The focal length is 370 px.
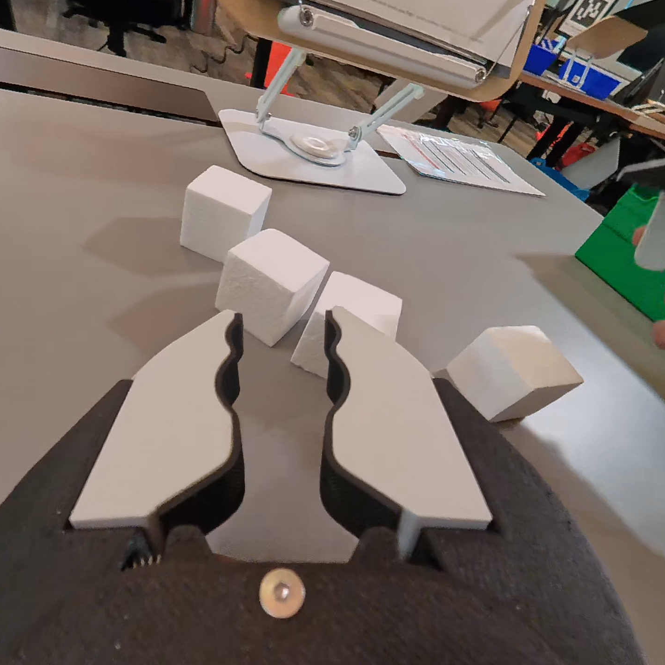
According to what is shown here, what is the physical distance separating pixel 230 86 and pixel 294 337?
1.618 feet

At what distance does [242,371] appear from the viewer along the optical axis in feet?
0.732

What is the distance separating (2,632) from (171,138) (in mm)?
439

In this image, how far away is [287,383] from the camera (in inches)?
9.09

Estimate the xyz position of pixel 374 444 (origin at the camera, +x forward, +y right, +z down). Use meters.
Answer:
(0.077, 0.007, 0.023)

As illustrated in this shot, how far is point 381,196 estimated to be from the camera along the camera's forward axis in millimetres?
476

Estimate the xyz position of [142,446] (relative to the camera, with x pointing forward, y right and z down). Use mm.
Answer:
(70, -39, 23)

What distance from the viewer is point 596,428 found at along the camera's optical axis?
0.317m

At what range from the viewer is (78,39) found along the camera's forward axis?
221.4cm

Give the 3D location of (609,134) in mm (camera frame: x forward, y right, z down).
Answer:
(3007, 1935, -1419)

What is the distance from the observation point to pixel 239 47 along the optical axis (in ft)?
11.263

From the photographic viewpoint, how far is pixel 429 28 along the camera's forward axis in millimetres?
356

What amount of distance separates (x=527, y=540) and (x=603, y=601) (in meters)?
0.011

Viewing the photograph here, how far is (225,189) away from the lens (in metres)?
0.260

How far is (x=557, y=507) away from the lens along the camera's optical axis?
0.228ft
